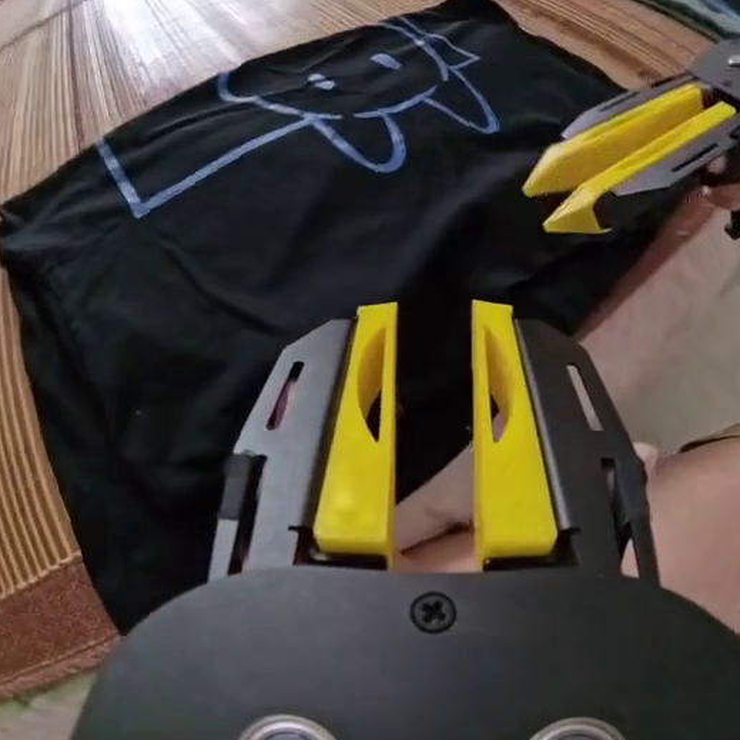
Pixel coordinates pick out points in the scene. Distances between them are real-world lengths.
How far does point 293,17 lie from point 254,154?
0.402 m

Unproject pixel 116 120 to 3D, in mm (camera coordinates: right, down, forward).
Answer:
(-376, -329, 446)

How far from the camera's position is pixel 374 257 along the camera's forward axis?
334mm

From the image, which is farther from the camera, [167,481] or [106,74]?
[106,74]

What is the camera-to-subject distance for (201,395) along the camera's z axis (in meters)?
0.294

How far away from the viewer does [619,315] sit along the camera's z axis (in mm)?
339

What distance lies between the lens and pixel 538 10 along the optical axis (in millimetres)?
524

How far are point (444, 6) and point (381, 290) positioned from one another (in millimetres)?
602

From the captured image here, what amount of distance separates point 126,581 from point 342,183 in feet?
1.280

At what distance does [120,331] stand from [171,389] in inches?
3.12

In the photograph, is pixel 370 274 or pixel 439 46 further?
pixel 439 46

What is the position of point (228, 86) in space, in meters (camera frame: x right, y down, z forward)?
(-0.203, -0.364, 0.440)

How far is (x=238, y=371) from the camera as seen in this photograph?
0.982ft

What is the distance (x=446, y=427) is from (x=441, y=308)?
94 millimetres

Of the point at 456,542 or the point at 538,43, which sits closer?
the point at 456,542

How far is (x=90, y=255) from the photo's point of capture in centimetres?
35.1

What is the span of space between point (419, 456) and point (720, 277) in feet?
1.567

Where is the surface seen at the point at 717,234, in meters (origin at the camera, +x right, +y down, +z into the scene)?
(0.445, -0.161, 0.372)

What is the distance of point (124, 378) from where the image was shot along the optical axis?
0.976 ft

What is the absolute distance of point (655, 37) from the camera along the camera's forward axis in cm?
48.2

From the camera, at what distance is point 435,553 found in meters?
0.290
